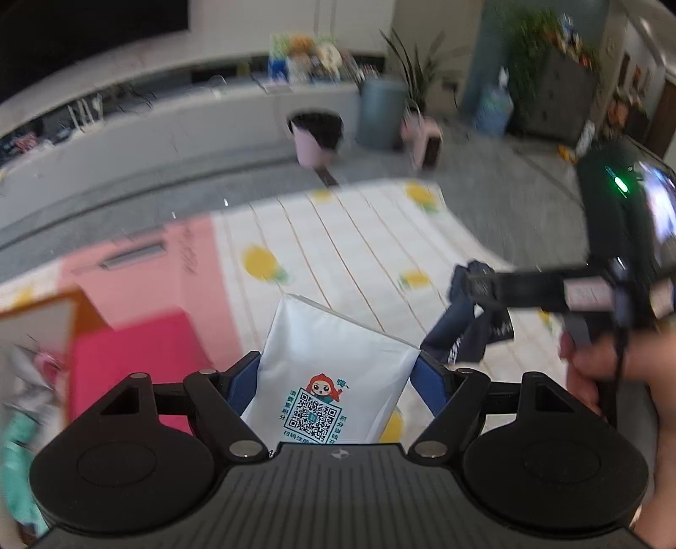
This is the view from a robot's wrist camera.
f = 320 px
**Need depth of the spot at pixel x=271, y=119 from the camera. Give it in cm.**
Around 143.8 centimetres.

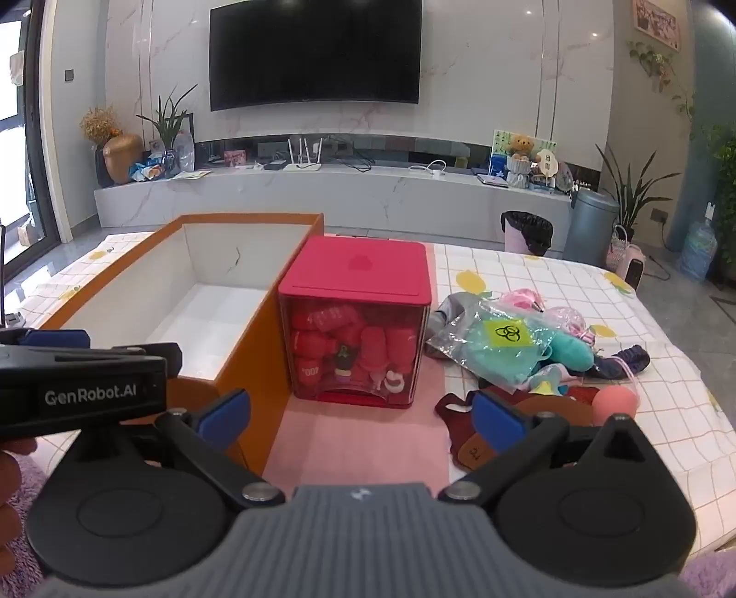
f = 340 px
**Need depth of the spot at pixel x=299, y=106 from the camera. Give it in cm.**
Around 167.6 centimetres.

